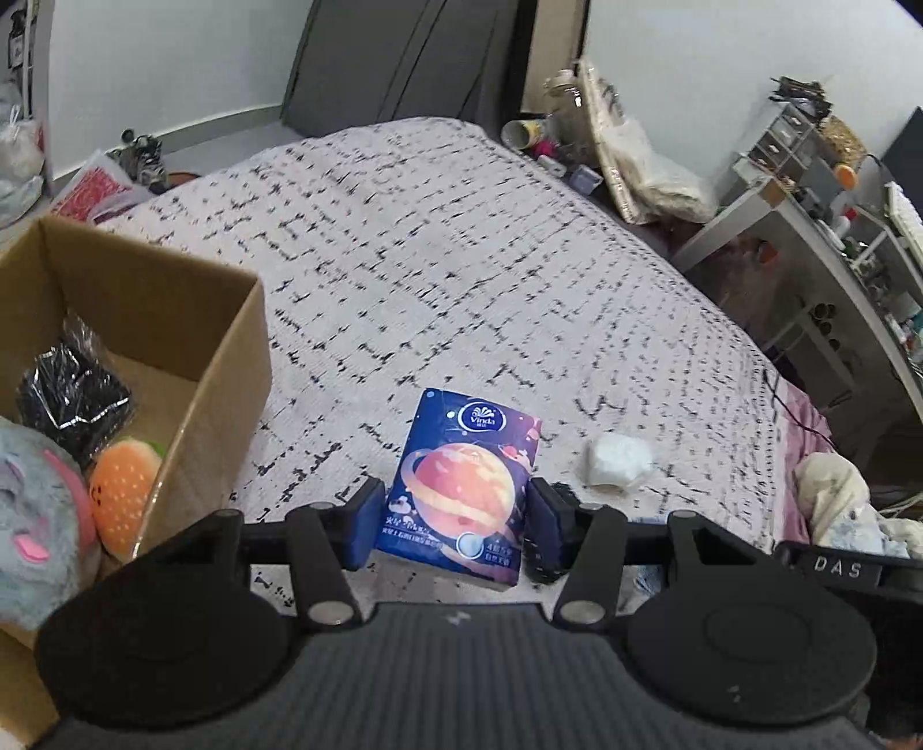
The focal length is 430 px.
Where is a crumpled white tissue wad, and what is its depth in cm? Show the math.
Pixel: (618, 465)
Endpoints: (612, 488), (620, 432)
Apparent span = sqrt((620 - 612)**2 + (488 - 432)**2) = 57 px
True span ~ 3.8 cm
Depth = focal length * true span / apparent span = 430 * 3.8 / 57 = 28.7 cm
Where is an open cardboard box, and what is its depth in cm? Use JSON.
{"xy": [231, 370], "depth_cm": 15.0}
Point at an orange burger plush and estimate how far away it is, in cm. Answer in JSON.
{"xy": [124, 491], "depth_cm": 14.1}
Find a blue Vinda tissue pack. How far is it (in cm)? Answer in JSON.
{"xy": [465, 491], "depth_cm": 13.9}
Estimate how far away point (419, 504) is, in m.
0.136
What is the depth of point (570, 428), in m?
0.308
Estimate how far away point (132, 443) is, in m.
0.152
